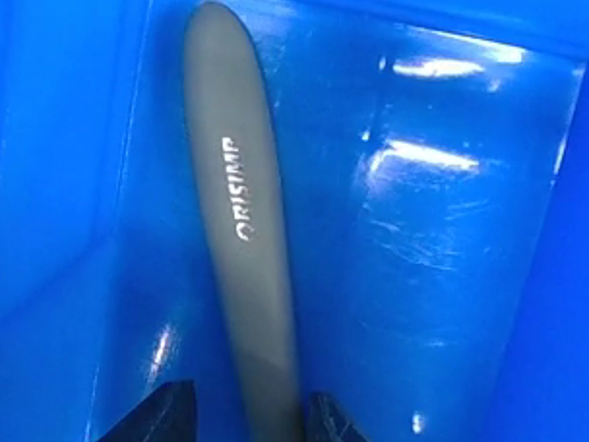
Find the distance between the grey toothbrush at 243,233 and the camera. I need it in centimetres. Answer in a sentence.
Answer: The distance from the camera to the grey toothbrush at 243,233 is 13.3 centimetres.
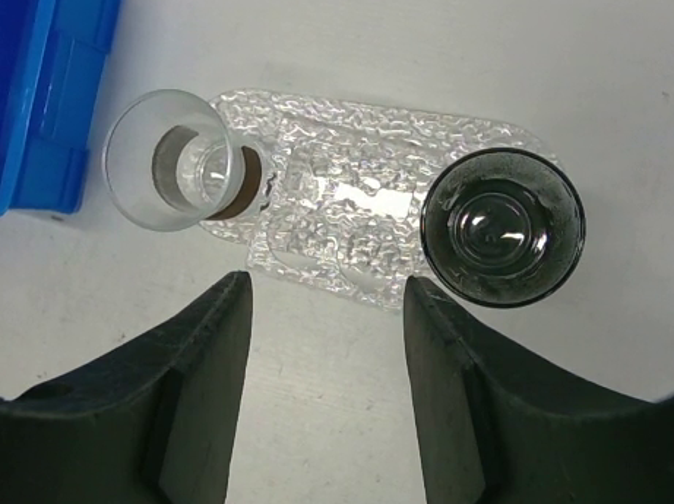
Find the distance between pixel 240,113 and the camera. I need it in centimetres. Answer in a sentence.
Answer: The distance from the camera to pixel 240,113 is 43.7 centimetres.
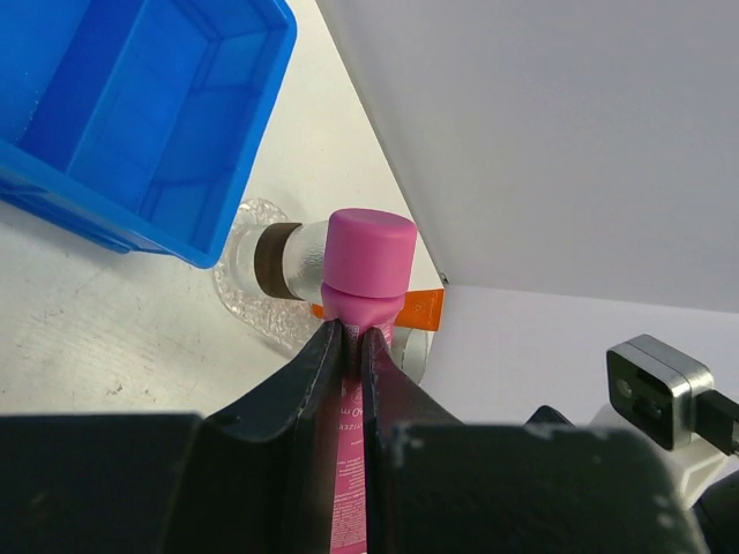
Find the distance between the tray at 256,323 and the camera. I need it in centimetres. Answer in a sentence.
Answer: The distance from the camera to the tray at 256,323 is 44.8 centimetres.
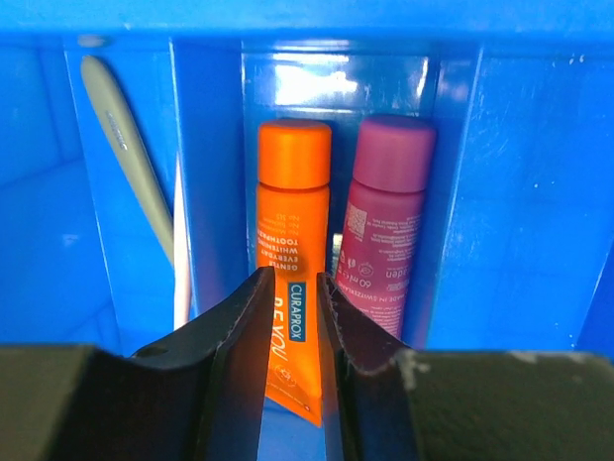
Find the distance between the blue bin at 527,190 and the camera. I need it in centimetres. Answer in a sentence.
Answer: The distance from the camera to the blue bin at 527,190 is 16.0 centimetres.
